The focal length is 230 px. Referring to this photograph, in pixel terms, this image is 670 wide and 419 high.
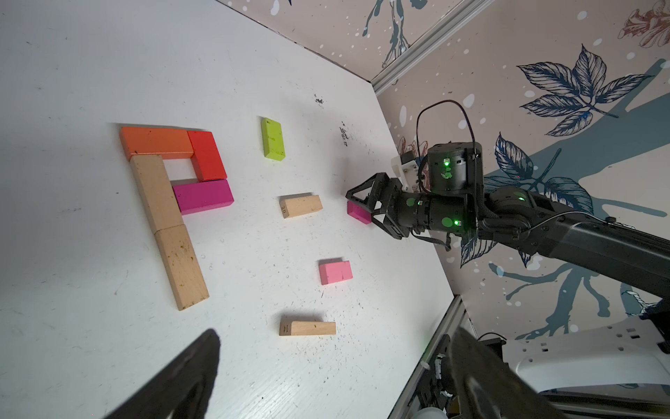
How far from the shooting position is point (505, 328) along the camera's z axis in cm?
67.8

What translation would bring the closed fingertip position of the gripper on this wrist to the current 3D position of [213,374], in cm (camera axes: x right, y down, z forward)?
(-4.7, 1.1, -0.5)

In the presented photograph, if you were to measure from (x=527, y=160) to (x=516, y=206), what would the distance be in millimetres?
402

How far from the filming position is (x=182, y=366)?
2.89 inches

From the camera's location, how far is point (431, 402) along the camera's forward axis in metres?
0.453

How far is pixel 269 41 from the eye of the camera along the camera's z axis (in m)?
0.476

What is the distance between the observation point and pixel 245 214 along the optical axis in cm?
31.4

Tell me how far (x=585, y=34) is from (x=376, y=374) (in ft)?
2.577

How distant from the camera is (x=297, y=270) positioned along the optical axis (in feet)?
1.128

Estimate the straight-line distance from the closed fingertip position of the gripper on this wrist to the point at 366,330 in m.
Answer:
0.346

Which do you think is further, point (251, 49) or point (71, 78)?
point (251, 49)

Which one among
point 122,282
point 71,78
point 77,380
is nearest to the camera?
point 77,380

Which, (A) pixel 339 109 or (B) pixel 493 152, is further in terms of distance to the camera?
(B) pixel 493 152

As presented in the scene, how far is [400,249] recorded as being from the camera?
0.582m

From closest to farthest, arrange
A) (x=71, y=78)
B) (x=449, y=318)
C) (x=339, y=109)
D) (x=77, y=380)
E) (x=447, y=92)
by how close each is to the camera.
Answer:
(x=77, y=380) < (x=71, y=78) < (x=339, y=109) < (x=449, y=318) < (x=447, y=92)

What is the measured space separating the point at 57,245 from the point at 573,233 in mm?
514

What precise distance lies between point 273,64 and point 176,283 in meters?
0.407

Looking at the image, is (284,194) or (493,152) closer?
(284,194)

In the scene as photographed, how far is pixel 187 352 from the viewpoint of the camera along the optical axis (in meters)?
0.079

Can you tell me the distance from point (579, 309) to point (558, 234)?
1.554ft

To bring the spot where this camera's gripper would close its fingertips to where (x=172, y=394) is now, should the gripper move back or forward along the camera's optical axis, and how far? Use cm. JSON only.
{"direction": "back", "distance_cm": 2.7}

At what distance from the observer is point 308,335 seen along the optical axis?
0.961 ft

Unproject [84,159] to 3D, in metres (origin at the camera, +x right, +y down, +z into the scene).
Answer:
(-0.229, -0.039, 0.215)

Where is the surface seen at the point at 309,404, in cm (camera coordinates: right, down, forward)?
(-3.0, 23.0, 28.9)

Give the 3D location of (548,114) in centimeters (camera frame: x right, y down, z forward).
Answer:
(51.4, -20.2, 56.0)

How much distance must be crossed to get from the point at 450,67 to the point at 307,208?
2.109ft

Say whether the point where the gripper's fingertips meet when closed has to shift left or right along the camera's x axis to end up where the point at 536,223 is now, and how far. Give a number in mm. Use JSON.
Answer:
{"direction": "right", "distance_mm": 252}
